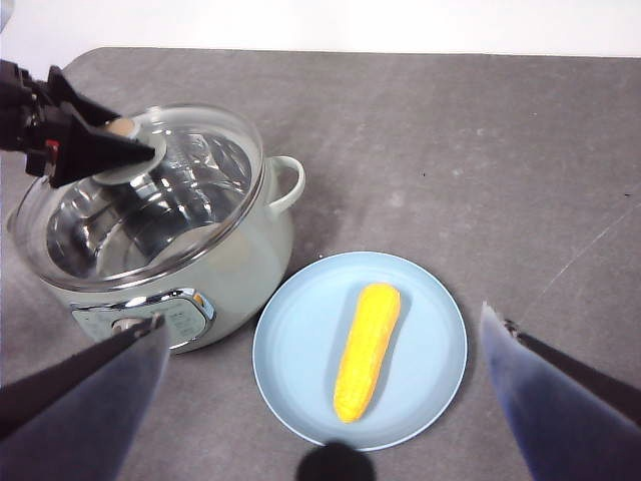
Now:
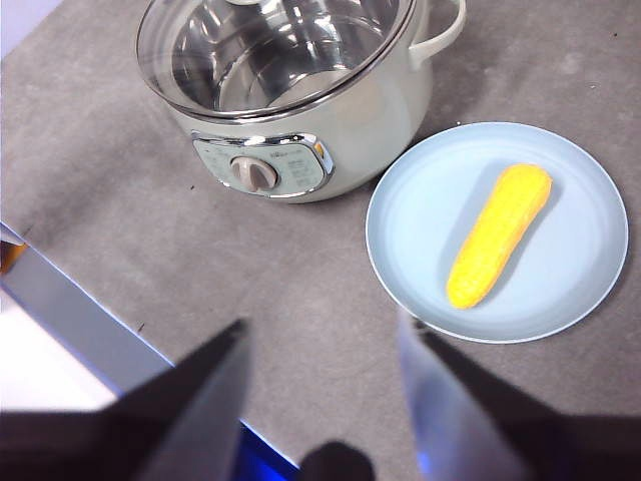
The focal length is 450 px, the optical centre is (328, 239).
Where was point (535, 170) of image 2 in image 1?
[385, 287]
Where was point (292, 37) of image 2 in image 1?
[163, 203]
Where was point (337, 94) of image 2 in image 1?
[210, 249]
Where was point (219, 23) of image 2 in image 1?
[90, 200]
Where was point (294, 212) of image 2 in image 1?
[182, 362]
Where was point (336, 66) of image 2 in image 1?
[207, 221]
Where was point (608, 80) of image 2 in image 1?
[426, 208]
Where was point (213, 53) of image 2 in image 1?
[86, 227]
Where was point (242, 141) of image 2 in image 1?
[123, 304]
